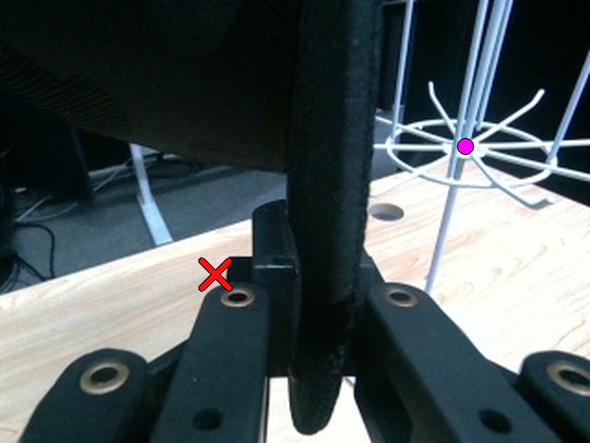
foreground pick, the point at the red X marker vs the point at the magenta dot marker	The point at the magenta dot marker
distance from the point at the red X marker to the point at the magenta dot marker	31 cm
